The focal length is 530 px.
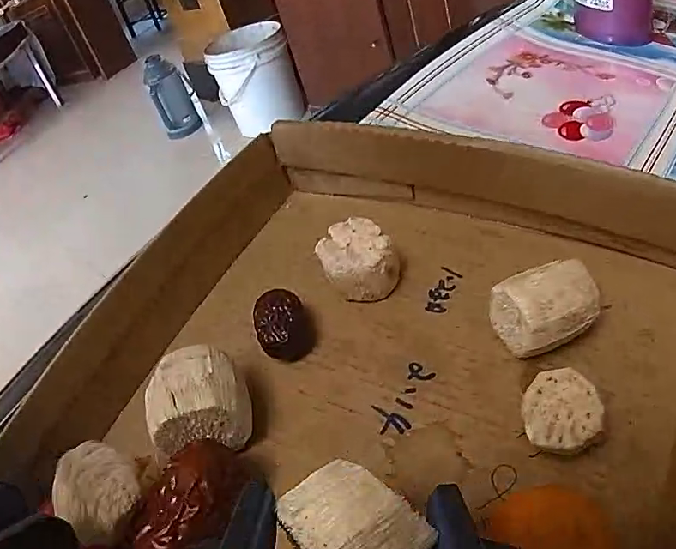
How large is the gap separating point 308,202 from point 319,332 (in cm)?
8.4

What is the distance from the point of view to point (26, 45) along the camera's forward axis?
289.9 centimetres

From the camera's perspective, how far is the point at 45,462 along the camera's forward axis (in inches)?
6.59

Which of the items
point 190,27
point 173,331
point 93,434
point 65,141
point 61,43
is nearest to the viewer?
point 93,434

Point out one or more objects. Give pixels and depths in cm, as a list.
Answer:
- cardboard tray (491,170): 20.0 cm
- sugarcane chunk (354,530): 9.6 cm
- orange (556,539): 10.0 cm

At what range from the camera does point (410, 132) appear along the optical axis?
0.212m

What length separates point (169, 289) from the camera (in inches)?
8.41

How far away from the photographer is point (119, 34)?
324.0 cm

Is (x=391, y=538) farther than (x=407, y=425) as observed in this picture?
No

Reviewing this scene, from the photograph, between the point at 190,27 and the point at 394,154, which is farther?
the point at 190,27

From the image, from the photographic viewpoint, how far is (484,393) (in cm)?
16.0

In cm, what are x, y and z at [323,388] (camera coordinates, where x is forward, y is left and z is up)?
(17.7, 0.5, -3.9)

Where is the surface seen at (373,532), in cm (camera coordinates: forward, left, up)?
(9.6, -0.7, -5.1)

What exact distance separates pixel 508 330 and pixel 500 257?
0.148 feet

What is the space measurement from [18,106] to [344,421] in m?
4.266

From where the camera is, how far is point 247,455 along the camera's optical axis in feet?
0.540

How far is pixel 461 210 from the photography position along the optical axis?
0.220m

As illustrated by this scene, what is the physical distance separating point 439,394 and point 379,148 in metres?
0.110
